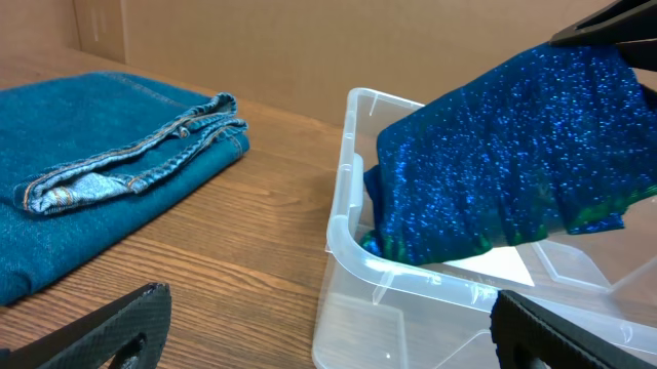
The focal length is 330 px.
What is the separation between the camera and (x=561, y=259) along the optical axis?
16.95 inches

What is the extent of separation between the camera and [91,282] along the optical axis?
25.3cm

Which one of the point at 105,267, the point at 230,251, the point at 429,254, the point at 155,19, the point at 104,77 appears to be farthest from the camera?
the point at 155,19

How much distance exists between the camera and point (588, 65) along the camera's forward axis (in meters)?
0.206

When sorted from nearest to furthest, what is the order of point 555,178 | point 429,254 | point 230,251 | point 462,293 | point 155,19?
point 462,293 < point 555,178 < point 429,254 < point 230,251 < point 155,19

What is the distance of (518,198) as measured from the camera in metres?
0.217

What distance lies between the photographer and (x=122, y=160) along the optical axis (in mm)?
310

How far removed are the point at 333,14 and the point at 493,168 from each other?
0.419m

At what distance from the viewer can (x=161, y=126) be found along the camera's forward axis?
0.390 meters

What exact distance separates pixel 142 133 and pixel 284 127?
0.237 m

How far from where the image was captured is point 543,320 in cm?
7.4

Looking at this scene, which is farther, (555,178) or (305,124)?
(305,124)

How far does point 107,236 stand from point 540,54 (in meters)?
0.352

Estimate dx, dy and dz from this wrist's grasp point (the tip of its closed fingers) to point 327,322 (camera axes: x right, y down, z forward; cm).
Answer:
(0.0, 4.8, 10.3)

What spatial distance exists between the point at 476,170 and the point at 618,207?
82 millimetres

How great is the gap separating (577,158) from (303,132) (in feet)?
1.360

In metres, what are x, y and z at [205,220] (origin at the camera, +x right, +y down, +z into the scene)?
(-0.126, 0.036, 0.337)

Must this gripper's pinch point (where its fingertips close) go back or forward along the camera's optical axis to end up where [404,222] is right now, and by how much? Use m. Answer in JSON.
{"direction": "forward", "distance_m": 0.144}

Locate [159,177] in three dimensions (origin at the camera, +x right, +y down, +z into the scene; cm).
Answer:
(-15.9, -0.7, 31.0)

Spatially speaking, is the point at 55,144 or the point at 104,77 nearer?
the point at 55,144

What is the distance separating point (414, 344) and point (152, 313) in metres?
0.157

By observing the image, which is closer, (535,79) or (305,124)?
(535,79)

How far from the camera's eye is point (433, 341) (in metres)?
0.189

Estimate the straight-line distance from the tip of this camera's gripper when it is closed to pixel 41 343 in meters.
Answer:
0.063

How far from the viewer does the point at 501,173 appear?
0.222 m

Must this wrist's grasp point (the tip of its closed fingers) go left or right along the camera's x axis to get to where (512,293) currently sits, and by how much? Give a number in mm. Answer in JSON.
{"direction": "right", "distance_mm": 50}

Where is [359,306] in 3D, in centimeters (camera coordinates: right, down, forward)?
(1.6, 6.7, 18.3)
